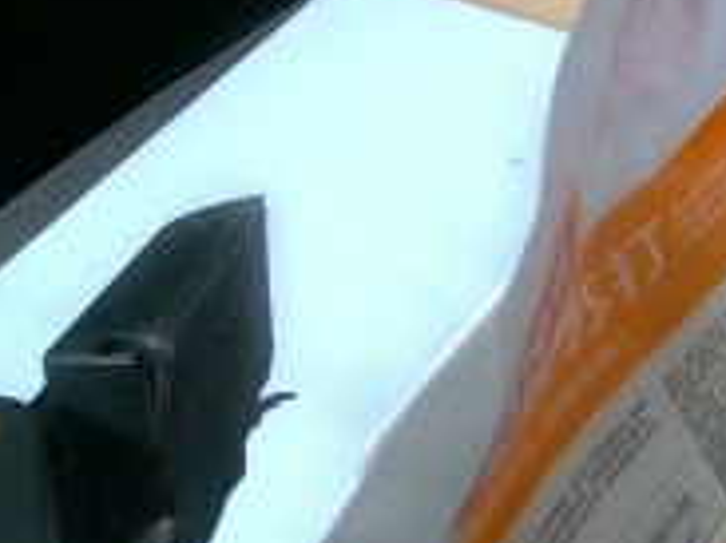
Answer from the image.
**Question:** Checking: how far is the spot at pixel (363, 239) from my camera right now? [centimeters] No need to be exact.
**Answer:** Roughly 37 cm from the viewpoint.

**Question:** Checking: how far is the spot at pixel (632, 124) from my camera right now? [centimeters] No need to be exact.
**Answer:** Roughly 14 cm from the viewpoint.

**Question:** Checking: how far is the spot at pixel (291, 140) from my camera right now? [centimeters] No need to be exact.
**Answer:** Roughly 43 cm from the viewpoint.

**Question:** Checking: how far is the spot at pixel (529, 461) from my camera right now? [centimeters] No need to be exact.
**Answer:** Roughly 15 cm from the viewpoint.

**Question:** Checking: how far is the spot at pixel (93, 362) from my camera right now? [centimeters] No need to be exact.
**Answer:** Roughly 7 cm from the viewpoint.

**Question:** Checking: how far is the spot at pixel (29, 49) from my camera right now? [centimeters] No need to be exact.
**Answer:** Roughly 113 cm from the viewpoint.

